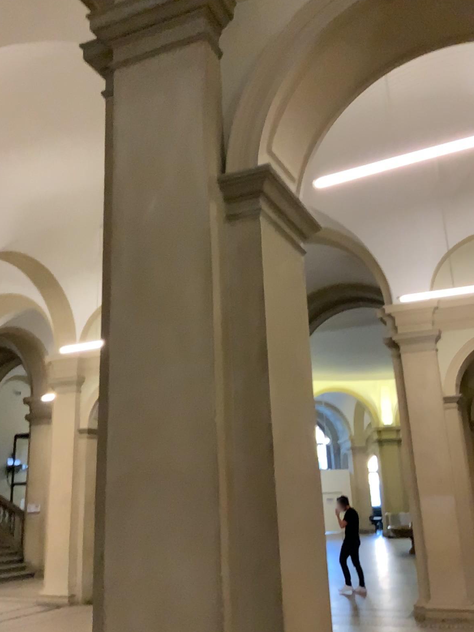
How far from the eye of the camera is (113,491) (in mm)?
2817

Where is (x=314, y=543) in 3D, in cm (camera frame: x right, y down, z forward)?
(32, 94, 275)

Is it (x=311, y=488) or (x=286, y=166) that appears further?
(x=286, y=166)

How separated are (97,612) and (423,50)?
3.20m

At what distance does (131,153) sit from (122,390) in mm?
1190

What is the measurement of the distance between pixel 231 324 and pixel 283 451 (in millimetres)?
610

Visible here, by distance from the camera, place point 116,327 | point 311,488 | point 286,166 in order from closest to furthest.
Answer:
point 311,488
point 116,327
point 286,166

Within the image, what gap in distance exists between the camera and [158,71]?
3.27 metres

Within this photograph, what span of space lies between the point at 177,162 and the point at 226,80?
576 millimetres

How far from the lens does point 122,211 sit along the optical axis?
3197mm

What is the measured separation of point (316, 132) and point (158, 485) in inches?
87.2

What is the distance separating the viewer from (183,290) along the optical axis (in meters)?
2.89

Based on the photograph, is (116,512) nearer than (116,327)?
Yes

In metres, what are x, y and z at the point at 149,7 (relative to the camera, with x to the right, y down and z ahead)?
(-0.46, -1.62, 3.35)

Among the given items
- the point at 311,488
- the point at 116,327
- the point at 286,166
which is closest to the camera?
the point at 311,488

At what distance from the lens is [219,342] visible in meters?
2.92

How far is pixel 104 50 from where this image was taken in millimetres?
3555

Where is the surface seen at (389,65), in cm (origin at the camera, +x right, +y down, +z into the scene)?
(85, -139, 359)

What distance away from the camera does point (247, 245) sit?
10.1 feet

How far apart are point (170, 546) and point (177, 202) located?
150 centimetres

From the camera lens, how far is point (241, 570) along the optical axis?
8.68 ft

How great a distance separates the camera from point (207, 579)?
8.44 feet
